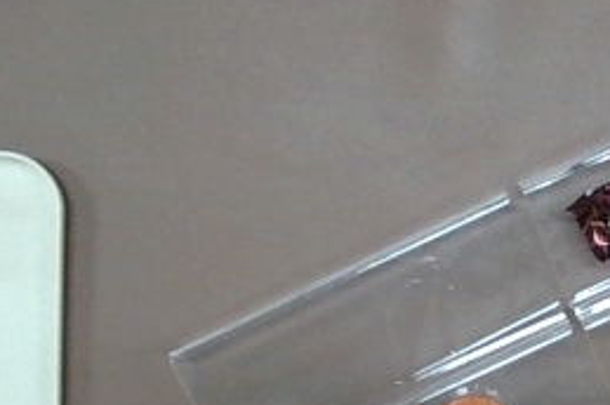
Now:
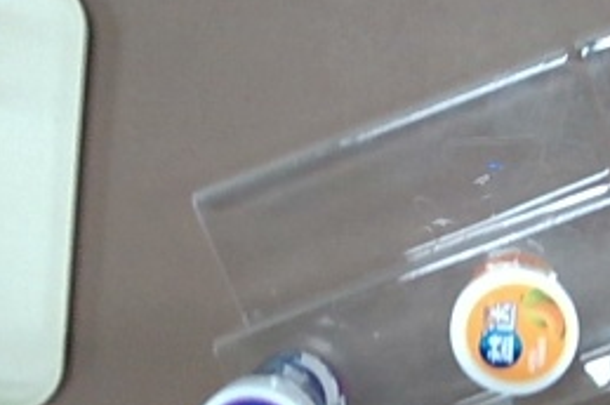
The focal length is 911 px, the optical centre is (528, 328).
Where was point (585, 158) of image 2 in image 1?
[535, 293]
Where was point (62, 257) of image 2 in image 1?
out of view
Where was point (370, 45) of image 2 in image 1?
[328, 200]
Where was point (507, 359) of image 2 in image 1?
out of view
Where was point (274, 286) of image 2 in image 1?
out of view
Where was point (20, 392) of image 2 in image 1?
out of view
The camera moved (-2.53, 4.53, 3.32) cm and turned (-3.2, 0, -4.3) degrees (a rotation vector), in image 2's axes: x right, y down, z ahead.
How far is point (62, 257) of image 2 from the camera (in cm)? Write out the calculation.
In image 1: out of view, so can't triangulate
Estimated depth ≈ 54.7 cm
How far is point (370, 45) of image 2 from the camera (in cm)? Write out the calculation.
In image 1: (328, 200)
Lens distortion: small
With the camera's turn undone = (328, 200) rotated by (3.2, 0, 4.3) degrees = (338, 133)
Disparity in y = 133 - 45 = 88 px
Pixels from centre = 133 - 328 = -195 px
Depth = (focal length × move down - pixels from centre × move ahead) / disparity = (911 × 4.53 - (-195) × 3.32) / 88 = (4126.83 - (-647.4)) / 88 = 4774.23 / 88 = 54.3 cm
